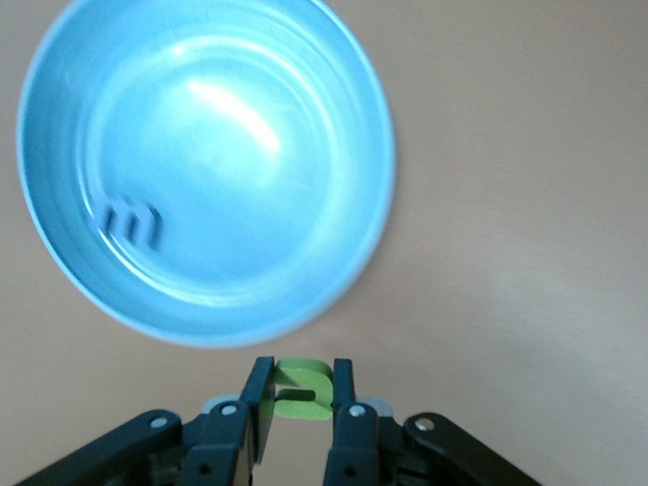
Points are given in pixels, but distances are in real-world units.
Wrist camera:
**need distance the point at (22, 240) to the point at (579, 205)
A rough figure will do.**
Around 332 mm.

**What's the additional depth of the point at (181, 17) compared with the point at (343, 377)? A rough figure will do.**
Roughly 64 mm.

**what is distance of the point at (605, 370) to the camera
A rough figure will do.**
The depth is 234 mm.

**How far does the point at (332, 333) lie from the point of view of this shot? A rough figure will do.**
About 239 mm.

**Need depth of the point at (514, 33) from the camera. A rough figure will do.**
I'd estimate 210 mm.

**Report the point-to-point distance between the point at (332, 333) and the point at (343, 377). A rough figure will do.**
That's roughly 95 mm.

**I'd like the distance from the camera to the point at (22, 240). A rough figure will do.**
I'd say 240 mm.

